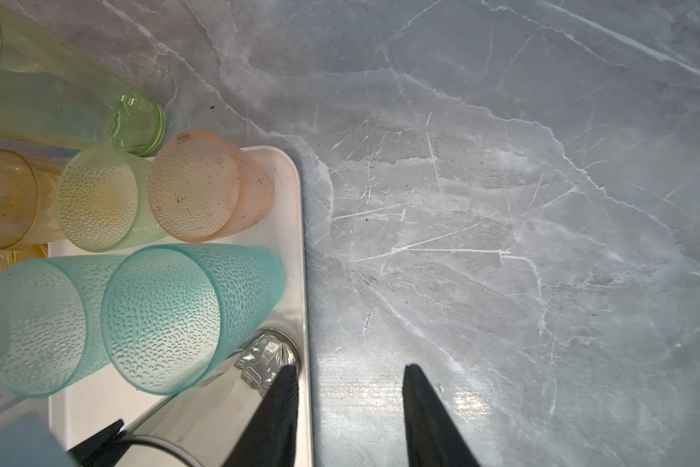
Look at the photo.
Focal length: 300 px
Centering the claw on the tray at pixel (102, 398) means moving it 25.4 centimetres to the left and 21.1 centimetres down.
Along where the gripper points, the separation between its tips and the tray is 13.2 centimetres.
